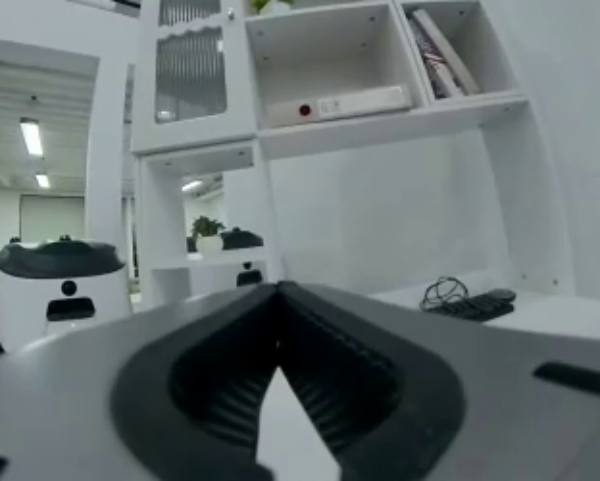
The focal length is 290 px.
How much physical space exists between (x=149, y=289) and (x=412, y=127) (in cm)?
73.8

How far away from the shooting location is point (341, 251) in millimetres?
1388

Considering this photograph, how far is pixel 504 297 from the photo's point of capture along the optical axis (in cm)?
71.7

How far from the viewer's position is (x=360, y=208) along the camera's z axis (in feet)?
4.222

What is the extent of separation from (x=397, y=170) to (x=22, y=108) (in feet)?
11.546

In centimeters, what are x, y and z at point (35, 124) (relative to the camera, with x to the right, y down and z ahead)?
(-267.6, -97.5, 206.6)

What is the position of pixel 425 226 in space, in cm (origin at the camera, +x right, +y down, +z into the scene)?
(48.5, -3.9, 110.2)

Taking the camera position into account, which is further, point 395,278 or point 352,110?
point 395,278

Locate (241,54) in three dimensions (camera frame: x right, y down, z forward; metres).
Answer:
(-0.133, -0.419, 0.556)

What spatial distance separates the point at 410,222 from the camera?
1141 mm

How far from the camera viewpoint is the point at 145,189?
23.73 inches

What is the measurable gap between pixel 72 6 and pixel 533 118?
2.517 metres

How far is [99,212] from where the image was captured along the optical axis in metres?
1.562

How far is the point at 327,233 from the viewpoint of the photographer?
4.694ft

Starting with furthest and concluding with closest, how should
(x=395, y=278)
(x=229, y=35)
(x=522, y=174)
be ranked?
(x=395, y=278) > (x=522, y=174) > (x=229, y=35)

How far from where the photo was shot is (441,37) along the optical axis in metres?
0.573

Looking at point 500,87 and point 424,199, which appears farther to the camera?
point 424,199

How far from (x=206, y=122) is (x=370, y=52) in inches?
22.83

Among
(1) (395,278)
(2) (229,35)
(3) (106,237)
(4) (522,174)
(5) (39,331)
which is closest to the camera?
(2) (229,35)

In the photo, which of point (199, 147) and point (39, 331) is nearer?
point (199, 147)

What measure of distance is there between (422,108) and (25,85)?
10.325 feet

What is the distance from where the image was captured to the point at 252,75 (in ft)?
2.018

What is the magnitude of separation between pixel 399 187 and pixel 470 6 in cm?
71.3
